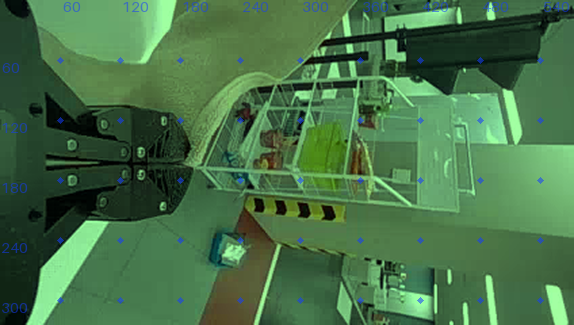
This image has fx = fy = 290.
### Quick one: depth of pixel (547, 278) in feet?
Roughly 6.7 ft

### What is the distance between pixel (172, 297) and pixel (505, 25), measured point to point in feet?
Roughly 8.2 ft

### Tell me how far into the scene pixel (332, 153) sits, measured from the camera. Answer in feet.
Roughly 5.2 ft

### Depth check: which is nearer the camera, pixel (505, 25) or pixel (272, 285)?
Pixel (505, 25)

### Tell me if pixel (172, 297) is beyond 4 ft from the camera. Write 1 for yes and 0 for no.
1

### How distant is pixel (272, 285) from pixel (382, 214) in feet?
Roughly 5.1 ft

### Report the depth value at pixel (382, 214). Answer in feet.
Roughly 6.6 ft

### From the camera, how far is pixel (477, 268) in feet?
Roughly 7.2 ft

